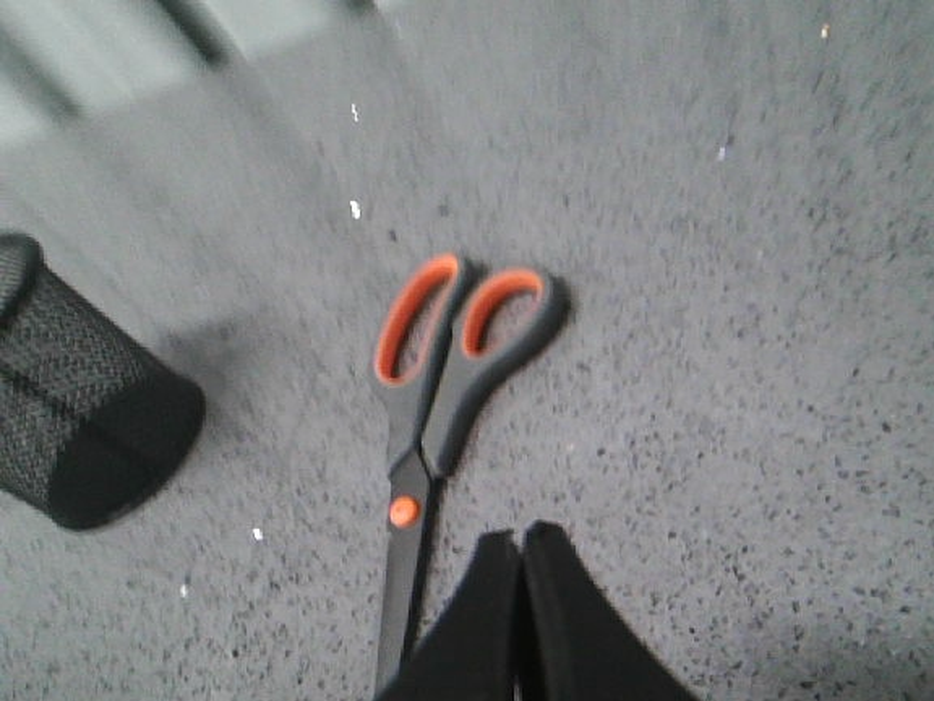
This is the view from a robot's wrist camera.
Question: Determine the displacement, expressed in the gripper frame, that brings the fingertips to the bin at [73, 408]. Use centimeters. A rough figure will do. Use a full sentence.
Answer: The gripper should go 17 centimeters to the left, 5 centimeters down and 19 centimeters forward.

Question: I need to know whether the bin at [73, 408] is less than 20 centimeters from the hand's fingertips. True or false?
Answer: false

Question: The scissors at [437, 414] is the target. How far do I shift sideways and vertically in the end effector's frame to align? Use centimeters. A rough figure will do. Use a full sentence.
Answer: Move the gripper 3 centimeters to the left and 4 centimeters down.

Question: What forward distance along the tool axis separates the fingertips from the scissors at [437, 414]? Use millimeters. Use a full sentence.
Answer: The approach-axis offset between the TCP and the scissors at [437, 414] is 163 millimeters.

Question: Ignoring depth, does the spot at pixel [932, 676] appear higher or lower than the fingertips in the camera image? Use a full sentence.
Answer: In the camera image, the spot at pixel [932, 676] appears lower than the fingertips.

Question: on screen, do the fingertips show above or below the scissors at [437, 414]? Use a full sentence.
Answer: In the 2D image, the fingertips are below the scissors at [437, 414].

